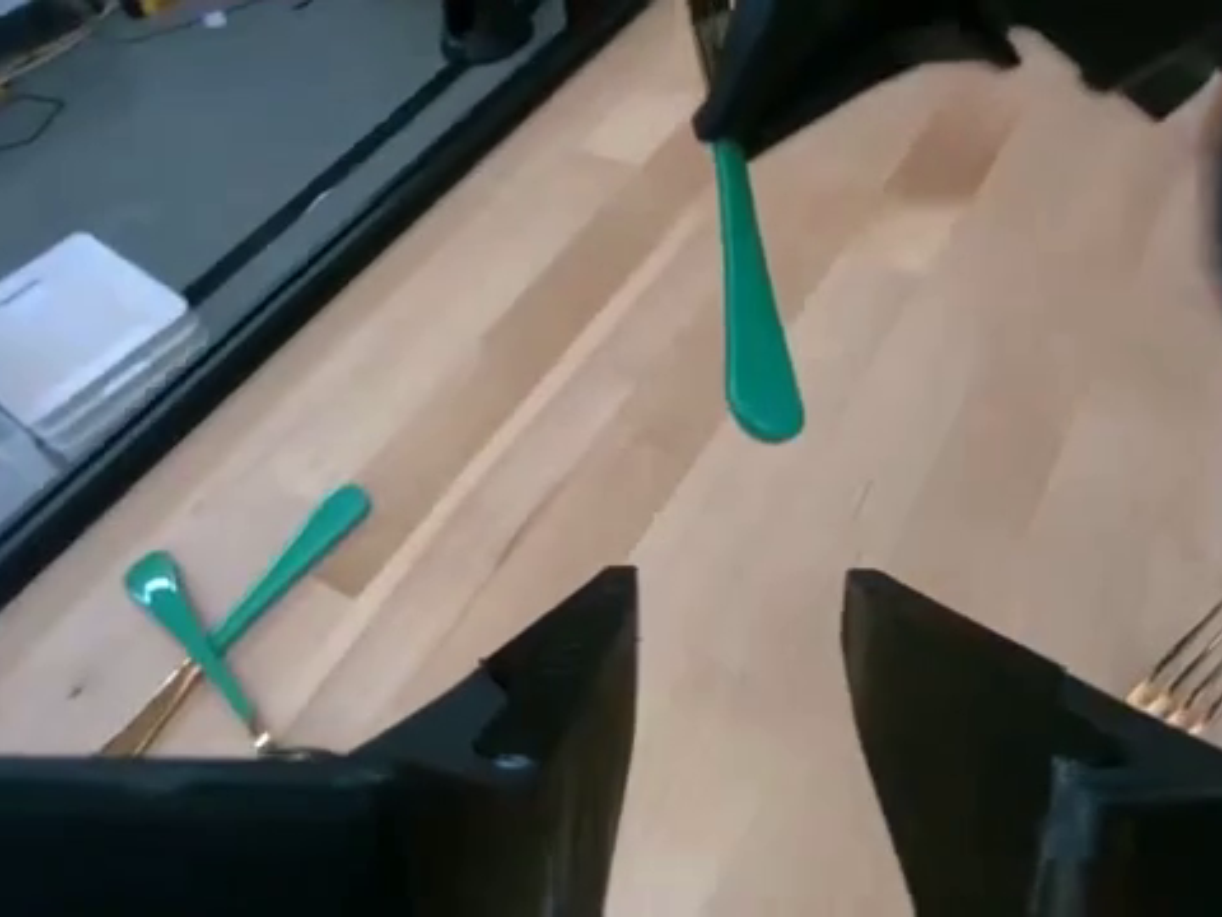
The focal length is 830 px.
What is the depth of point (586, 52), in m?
0.584
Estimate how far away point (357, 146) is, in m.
2.131
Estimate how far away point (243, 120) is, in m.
2.257
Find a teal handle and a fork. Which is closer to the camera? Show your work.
Teal handle: pixel (342, 510), depth ≈ 38.2 cm
Fork: pixel (1190, 686), depth ≈ 30.1 cm
Depths: 30.1 < 38.2
Answer: fork
